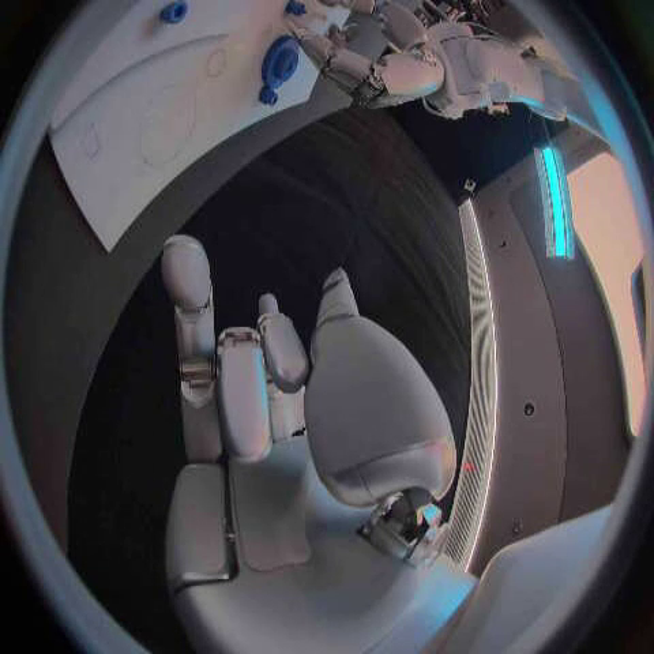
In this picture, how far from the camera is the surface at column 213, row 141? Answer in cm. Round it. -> 15 centimetres
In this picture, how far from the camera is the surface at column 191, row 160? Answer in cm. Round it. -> 14 centimetres
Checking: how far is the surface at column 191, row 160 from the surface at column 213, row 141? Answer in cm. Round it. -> 4 centimetres
